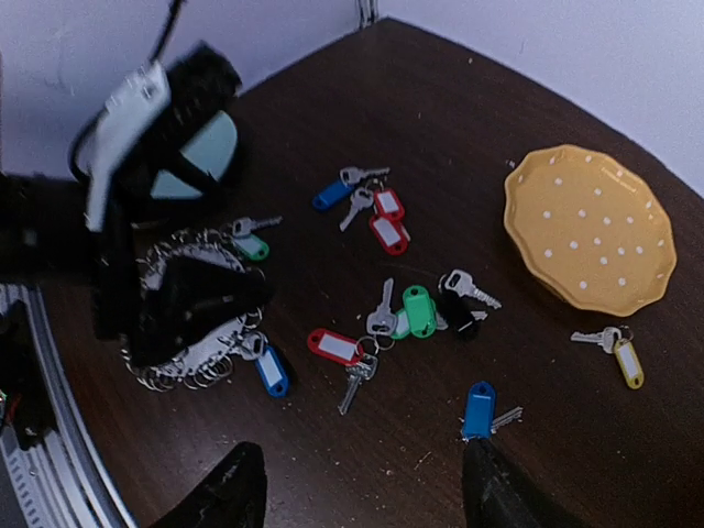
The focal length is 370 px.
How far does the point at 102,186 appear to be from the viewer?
140mm

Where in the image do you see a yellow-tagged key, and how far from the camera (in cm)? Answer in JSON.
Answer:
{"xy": [627, 361], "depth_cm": 26.2}

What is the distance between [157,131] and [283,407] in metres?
0.23

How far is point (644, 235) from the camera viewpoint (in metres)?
0.31

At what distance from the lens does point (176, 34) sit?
416mm

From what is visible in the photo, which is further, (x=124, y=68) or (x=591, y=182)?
(x=124, y=68)

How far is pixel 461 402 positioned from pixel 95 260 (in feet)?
0.87

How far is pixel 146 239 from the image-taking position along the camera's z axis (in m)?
0.38

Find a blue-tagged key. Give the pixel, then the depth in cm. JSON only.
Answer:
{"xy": [479, 410], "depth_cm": 26.3}

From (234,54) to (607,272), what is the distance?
578mm

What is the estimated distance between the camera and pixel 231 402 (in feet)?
0.95

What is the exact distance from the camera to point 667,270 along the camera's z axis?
277 mm

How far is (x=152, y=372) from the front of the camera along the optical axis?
30.6 centimetres

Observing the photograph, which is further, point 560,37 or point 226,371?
point 560,37

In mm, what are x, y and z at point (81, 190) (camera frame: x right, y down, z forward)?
(-133, -34, 145)

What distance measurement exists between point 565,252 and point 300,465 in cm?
29.7

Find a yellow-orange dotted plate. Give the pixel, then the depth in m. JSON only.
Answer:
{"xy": [589, 226], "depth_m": 0.322}

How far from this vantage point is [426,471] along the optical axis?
0.25 m

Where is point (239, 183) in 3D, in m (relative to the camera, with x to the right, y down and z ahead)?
(-0.133, -0.088, 0.404)

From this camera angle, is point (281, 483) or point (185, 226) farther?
point (185, 226)
